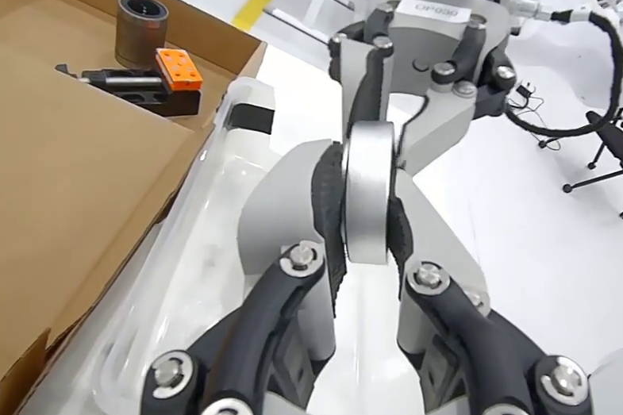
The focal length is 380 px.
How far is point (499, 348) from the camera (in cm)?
7.3
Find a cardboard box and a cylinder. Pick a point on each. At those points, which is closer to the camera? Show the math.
Cardboard box: pixel (16, 182), depth ≈ 24.3 cm
Cylinder: pixel (143, 17), depth ≈ 40.6 cm
Compare the depths: 24.3 < 40.6
Closer: cardboard box
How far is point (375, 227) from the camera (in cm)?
12.0
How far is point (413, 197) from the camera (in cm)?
11.6
